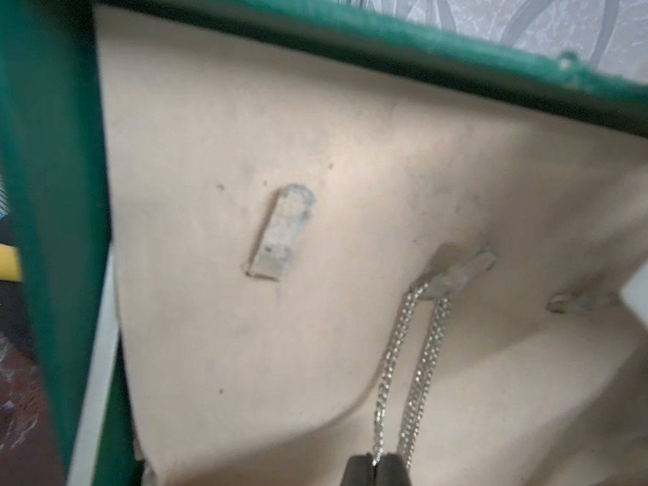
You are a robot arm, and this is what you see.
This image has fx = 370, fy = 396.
Question: does the camera sit more than 7 inches from the surface at (434, 88)
Answer: Nope.

Question: Range to the surface at (294, 246)?
Answer: Seen from the camera, the surface at (294, 246) lies at a depth of 3.1 inches.

Question: I'd like to know the distance between the surface at (288, 268) and the surface at (455, 228).
Answer: The 3D distance between the surface at (288, 268) and the surface at (455, 228) comes to 1.5 inches.

Question: Could you estimate how far the surface at (424, 158) is from the camera?
Answer: Relative to the camera, the surface at (424, 158) sits at a depth of 2.9 inches.

Question: Give me the depth of the surface at (288, 268).
Answer: The camera sees the surface at (288, 268) at a depth of 3.2 inches.

Question: How far from the surface at (408, 283) is the surface at (424, 158)?
Answer: The segment joining the surface at (424, 158) and the surface at (408, 283) has a length of 1.0 inches.

